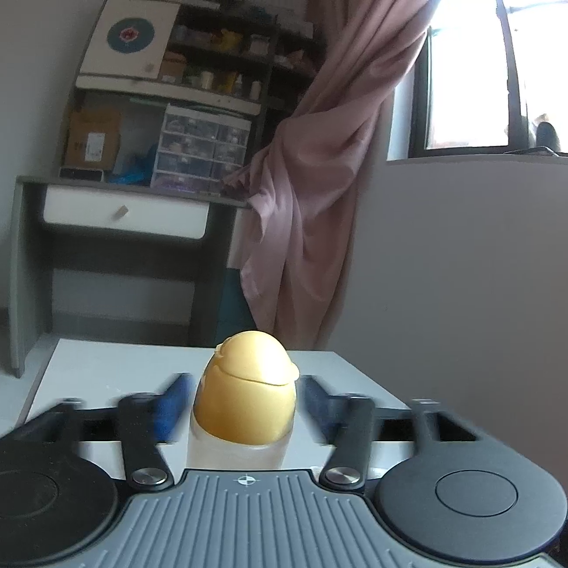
- The white drawer seen at (68,206) and the rounded yellow cap: which of them is farther from the lens?
- the white drawer
